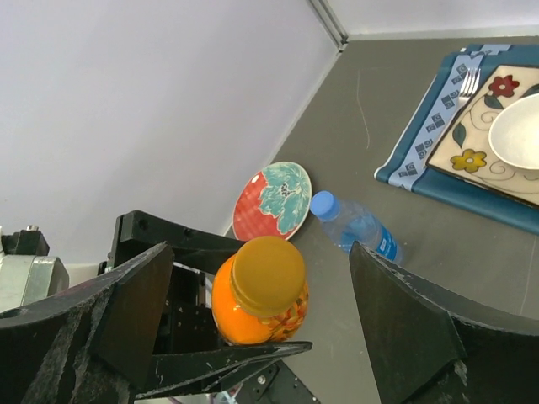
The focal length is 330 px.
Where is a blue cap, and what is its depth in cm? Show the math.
Pixel: (324, 204)
Opposite edges: (313, 196), (336, 216)
Apparent size = √((336 - 313)² + (216 - 196)²) = 30 px
Actual size ≈ 3.6 cm
Distance from the camera = focal length · actual size / apparent size = 330 · 3.6 / 30 = 39.6 cm
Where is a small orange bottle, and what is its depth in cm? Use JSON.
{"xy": [258, 290], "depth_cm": 16.7}
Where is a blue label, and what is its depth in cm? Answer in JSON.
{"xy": [390, 244], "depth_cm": 47.4}
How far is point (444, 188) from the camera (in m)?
0.527
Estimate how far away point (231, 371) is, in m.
0.219
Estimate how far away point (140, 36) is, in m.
0.633
